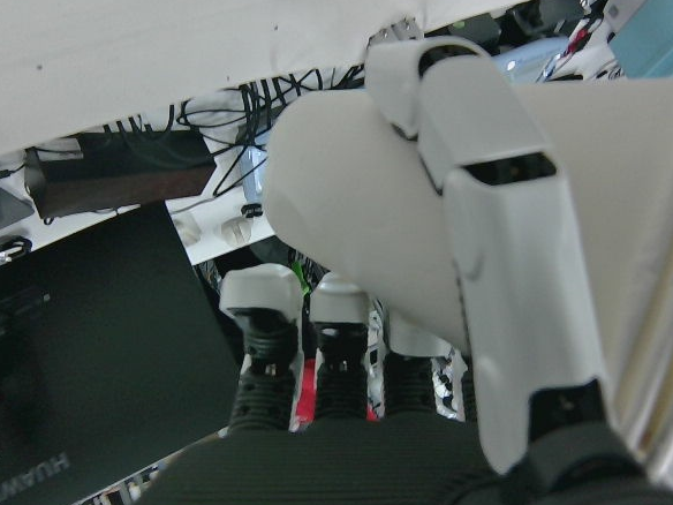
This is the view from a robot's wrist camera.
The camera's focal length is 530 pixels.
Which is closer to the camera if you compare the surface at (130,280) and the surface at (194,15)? The surface at (194,15)
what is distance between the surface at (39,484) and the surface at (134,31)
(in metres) 0.495 m
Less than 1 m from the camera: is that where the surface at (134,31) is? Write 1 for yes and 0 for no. 1
